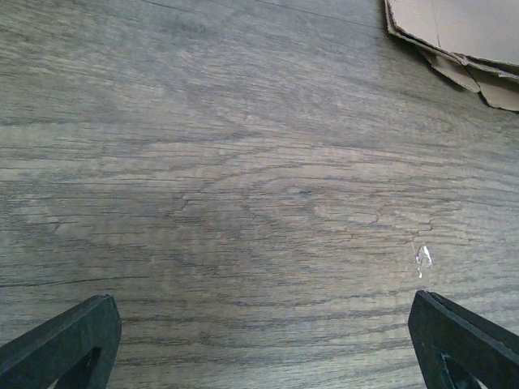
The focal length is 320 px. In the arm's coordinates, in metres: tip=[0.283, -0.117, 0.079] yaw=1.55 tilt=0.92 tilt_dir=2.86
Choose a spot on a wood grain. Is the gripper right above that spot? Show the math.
Wood grain: at (231, 166)
Going straight down, the gripper lands at: (220, 326)
Error right in the image ≈ 0.002 m
Error up in the image ≈ 0.090 m
Image right, in the arm's axes = (cos(yaw), sin(yaw)) = (cos(1.55), sin(1.55)) = (0.021, 1.000)
Image up, in the arm's axes = (-sin(yaw), cos(yaw)) = (-1.000, 0.021)
Move = error right × image right + error up × image up = 0.002 × (0.021, 1.000) + 0.090 × (-1.000, 0.021) = (-0.090, 0.004) m
New position = tip + move = (0.283, -0.117) + (-0.090, 0.004) = (0.193, -0.113) m
Distance to move = √((-0.090)² + 0.004²) = 0.090 m
Lined up (within 0.02 m)? 0.090 ≥ 0.02, so no
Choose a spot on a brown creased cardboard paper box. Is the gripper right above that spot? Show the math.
Brown creased cardboard paper box: at (467, 38)
Going straight down, the gripper lands at: (220, 326)
Error right in the image ≈ 0.248 m
Error up in the image ≈ 0.285 m
Image right, in the arm's axes = (cos(yaw), sin(yaw)) = (cos(1.55), sin(1.55)) = (0.021, 1.000)
Image up, in the arm's axes = (-sin(yaw), cos(yaw)) = (-1.000, 0.021)
Move = error right × image right + error up × image up = 0.248 × (0.021, 1.000) + 0.285 × (-1.000, 0.021) = (-0.280, 0.254) m
New position = tip + move = (0.283, -0.117) + (-0.280, 0.254) = (0.003, 0.137) m
Distance to move = √((-0.280)² + 0.254²) = 0.378 m
Lined up (within 0.02 m)? 0.378 ≥ 0.02, so no
